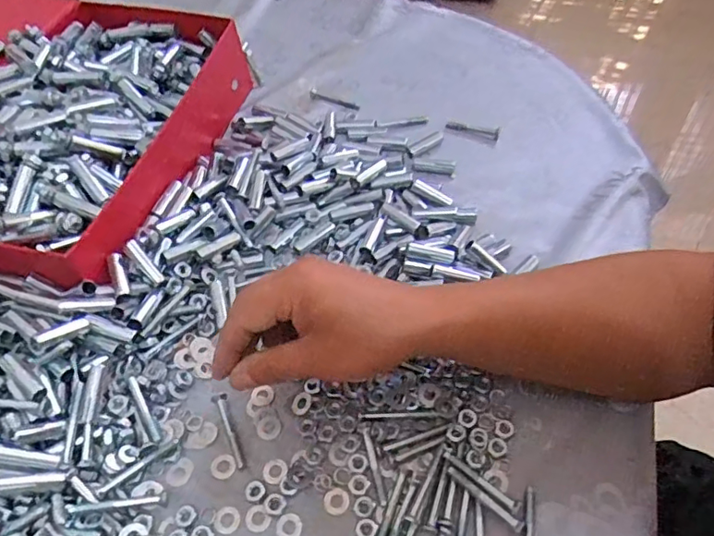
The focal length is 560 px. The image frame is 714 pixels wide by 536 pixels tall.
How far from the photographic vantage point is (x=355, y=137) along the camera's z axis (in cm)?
56.0

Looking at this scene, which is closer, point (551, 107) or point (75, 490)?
point (75, 490)

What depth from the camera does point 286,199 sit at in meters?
0.501

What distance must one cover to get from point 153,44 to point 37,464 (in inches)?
16.59

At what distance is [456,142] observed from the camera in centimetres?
54.7

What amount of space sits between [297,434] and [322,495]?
4.5 cm

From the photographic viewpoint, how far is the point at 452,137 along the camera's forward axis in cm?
55.4

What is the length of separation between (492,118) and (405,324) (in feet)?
1.047

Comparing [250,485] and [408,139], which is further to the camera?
[408,139]

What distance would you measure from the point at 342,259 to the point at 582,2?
2.037m

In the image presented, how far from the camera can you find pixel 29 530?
342 millimetres

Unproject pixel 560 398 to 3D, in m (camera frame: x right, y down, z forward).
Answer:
(0.146, 0.094, 0.395)

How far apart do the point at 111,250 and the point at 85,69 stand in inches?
7.94

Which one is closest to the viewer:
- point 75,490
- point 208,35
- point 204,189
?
point 75,490

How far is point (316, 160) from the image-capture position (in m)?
0.521

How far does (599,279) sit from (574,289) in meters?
0.020

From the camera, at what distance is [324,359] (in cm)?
33.5

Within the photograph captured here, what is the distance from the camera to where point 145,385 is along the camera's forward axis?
1.356ft

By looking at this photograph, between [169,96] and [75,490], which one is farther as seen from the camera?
[169,96]

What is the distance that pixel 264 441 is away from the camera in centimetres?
39.3

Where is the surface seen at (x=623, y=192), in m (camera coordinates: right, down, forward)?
(0.240, -0.068, 0.491)

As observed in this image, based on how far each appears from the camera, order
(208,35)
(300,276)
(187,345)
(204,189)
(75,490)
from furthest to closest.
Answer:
1. (208,35)
2. (204,189)
3. (187,345)
4. (75,490)
5. (300,276)

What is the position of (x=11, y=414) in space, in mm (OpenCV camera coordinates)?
(-219, 93, 370)
